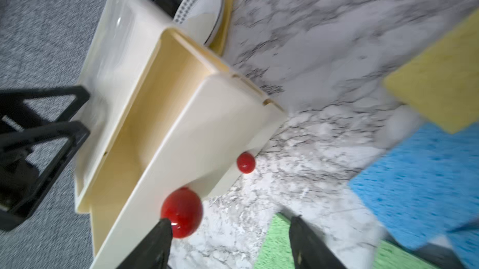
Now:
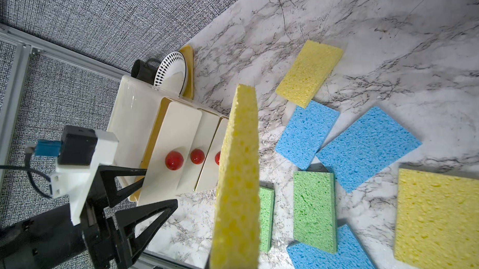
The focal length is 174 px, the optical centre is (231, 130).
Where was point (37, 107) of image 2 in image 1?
[16, 14]
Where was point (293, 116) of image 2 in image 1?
[411, 139]
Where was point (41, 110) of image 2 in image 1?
[22, 20]
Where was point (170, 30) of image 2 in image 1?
out of view
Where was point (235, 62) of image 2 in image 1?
[305, 13]
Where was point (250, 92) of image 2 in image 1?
moved
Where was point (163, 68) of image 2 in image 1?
[189, 2]
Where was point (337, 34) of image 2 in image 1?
out of view
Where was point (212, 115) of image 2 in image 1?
[257, 95]
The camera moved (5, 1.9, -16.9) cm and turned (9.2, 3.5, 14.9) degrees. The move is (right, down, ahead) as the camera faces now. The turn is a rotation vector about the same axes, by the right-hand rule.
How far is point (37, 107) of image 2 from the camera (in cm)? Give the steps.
Same point in image 1: (16, 14)
Lens distortion: small, but non-square pixels can throw off triangulation
Estimated depth ≈ 61.1 cm
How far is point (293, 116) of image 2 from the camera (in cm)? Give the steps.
Same point in image 1: (411, 139)
Lens distortion: small
Corrected for the turn = (411, 139) rotated by (-9.2, -3.5, -14.9) degrees = (390, 123)
Parallax in x = 390 - 293 = 97 px
Pixels from centre = 390 - 231 = 159 px
Depth = (focal length · move right - pixels from centre · move ahead) / parallax = (174 · 5 - 159 · (-16.9)) / 97 = (870 - (-2687.1)) / 97 = 3557.1 / 97 = 36.7 cm
